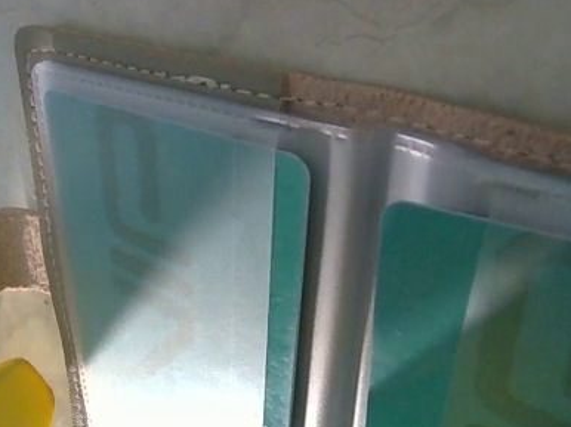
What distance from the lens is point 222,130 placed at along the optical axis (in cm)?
8.3

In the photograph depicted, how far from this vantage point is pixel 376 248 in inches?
3.02

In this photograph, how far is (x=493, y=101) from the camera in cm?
6.8

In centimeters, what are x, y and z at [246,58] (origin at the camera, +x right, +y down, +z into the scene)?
(-0.6, -2.2, 8.4)

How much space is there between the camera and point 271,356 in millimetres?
93

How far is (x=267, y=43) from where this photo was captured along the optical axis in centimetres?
8.2

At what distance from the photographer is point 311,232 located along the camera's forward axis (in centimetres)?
8.1

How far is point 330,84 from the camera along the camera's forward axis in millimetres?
78

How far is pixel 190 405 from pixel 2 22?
83 millimetres

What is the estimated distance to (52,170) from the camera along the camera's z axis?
109 mm

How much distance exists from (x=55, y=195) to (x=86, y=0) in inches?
1.43

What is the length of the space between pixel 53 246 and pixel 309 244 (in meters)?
0.07

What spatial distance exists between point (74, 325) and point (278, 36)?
0.08 m

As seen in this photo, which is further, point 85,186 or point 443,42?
point 85,186

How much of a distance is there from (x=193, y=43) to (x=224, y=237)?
0.03m

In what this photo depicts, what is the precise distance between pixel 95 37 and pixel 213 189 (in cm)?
3.7

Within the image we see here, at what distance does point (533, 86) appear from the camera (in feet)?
0.21

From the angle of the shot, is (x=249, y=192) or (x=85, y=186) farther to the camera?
(x=85, y=186)

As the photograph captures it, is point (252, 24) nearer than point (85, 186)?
Yes

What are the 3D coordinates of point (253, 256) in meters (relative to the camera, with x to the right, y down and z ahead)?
(-0.005, 0.007, 0.088)

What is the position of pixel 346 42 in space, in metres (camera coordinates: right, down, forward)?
(0.008, -0.022, 0.075)
